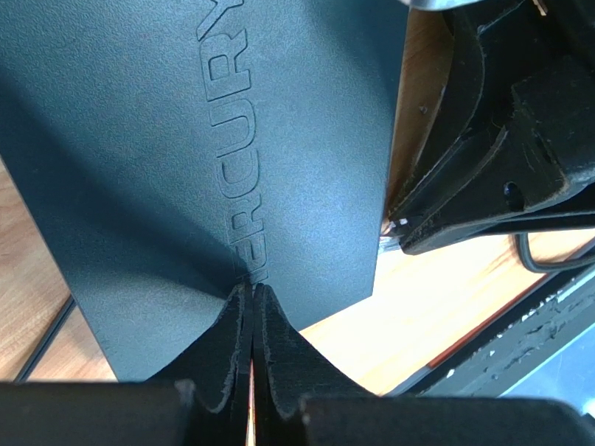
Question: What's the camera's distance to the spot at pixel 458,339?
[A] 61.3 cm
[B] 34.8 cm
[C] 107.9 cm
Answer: B

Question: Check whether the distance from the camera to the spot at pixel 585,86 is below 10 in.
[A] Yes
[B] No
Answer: A

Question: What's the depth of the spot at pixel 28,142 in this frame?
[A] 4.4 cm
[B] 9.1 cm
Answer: B

